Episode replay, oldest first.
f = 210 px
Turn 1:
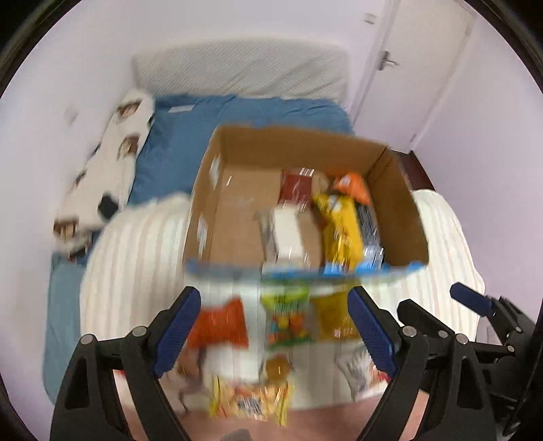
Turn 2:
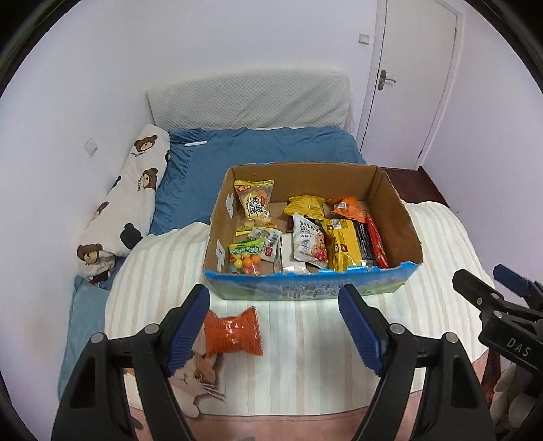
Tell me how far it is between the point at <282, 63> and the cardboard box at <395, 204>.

about 136.5 cm

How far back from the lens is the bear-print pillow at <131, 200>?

about 87.1 cm

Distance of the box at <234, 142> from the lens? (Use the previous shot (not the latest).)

about 35.4 cm

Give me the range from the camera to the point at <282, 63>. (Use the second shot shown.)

about 111.5 cm

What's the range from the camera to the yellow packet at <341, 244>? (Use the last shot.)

about 35.6 cm

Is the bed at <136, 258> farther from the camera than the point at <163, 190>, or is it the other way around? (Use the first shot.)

the point at <163, 190>

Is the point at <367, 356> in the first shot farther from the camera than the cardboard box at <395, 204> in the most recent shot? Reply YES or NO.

NO

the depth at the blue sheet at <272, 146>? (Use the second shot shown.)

about 125.6 cm

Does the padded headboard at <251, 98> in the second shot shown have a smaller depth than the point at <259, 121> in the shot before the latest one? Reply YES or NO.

NO

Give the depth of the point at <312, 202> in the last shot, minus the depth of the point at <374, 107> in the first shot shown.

-100.7 cm

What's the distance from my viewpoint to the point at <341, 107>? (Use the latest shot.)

about 132.1 cm

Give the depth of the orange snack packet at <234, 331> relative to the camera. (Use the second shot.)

about 29.8 cm

